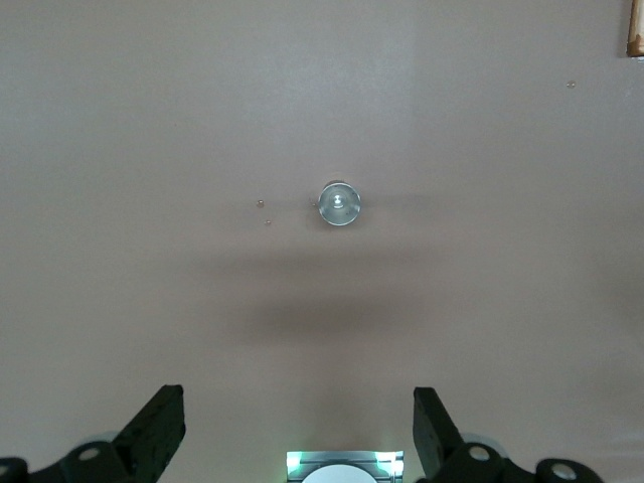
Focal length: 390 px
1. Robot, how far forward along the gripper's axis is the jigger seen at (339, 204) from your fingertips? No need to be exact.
Roughly 29 centimeters.
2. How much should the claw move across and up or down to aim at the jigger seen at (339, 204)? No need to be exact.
3 centimeters to the right, 8 centimeters up.
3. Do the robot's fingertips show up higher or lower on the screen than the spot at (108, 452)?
Higher.
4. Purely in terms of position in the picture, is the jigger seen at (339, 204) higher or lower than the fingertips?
Higher.
